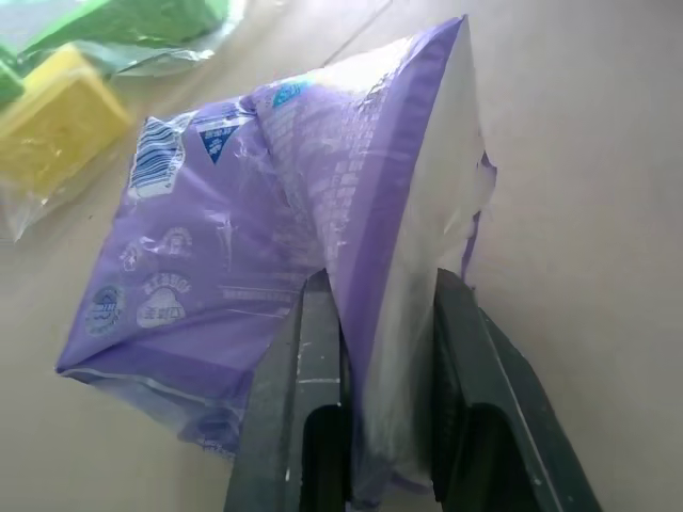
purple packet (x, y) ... x=266, y=266
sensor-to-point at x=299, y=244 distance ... 11.1 centimetres
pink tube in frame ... No
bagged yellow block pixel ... x=52, y=128
